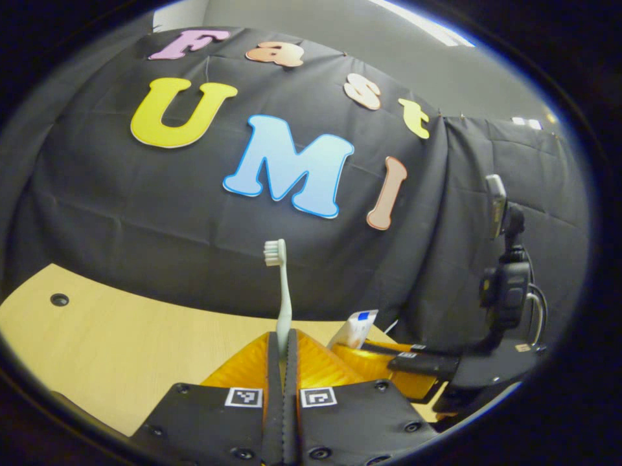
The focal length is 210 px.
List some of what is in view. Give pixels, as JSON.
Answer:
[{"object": "white toothpaste tube", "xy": [357, 325]}, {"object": "light wooden desktop", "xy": [94, 337]}, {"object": "pale toothbrush", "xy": [284, 291]}]

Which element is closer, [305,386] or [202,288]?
[305,386]

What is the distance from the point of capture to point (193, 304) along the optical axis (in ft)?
1.946

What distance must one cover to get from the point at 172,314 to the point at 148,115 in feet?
2.465

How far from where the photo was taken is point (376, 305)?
0.930m

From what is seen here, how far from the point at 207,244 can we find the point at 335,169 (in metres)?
0.548

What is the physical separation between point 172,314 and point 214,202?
0.404 m

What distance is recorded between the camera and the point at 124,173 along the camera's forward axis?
43.8 centimetres

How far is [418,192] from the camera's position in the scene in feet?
3.109

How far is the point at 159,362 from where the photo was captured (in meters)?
0.248

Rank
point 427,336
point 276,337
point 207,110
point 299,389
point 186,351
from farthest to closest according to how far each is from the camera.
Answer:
1. point 427,336
2. point 207,110
3. point 186,351
4. point 276,337
5. point 299,389

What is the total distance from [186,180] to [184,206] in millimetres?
97

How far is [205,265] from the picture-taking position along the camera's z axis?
23.65 inches

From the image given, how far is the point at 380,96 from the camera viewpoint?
80.9cm

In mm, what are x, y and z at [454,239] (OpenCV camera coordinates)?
(685, 27, 810)

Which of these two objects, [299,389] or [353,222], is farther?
[353,222]

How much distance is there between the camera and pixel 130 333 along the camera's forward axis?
272mm

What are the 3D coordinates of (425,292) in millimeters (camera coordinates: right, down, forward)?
(567, 319, 862)
